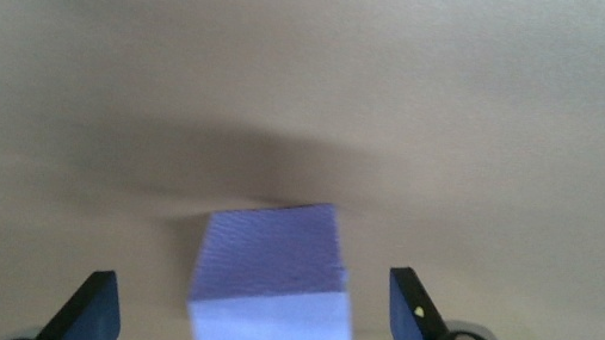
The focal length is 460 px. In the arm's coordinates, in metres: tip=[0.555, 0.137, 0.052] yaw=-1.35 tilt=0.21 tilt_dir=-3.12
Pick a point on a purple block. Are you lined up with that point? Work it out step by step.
Purple block: pixel (267, 304)
Going straight down, the gripper lands at: (266, 195)
Gap right in the picture ≈ 0.004 m
Gap up in the picture ≈ -0.013 m
Picture right, in the arm's axes = (cos(yaw), sin(yaw)) = (cos(-1.35), sin(-1.35)) = (0.219, -0.976)
Picture up, in the arm's axes = (-sin(yaw), cos(yaw)) = (0.976, 0.219)
Move = gap right · picture right + gap up · picture up = 0.004 · (0.219, -0.976) + (-0.013) · (0.976, 0.219) = (-0.012, -0.007) m
Target = tip + move = (0.555, 0.137) + (-0.012, -0.007) = (0.543, 0.130) m
Length of the move = √((-0.012)² + (-0.007)²) = 0.014 m
Lined up (within 0.02 m)? 0.014 < 0.02, so yes
